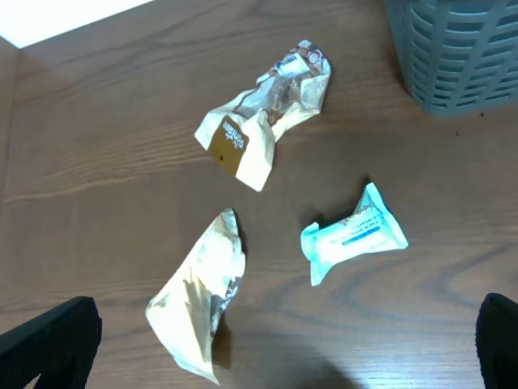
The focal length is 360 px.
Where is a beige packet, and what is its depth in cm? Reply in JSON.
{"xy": [187, 307], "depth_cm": 43.4}
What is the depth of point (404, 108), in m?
0.475
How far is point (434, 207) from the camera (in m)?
0.434
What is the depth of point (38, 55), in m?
0.719
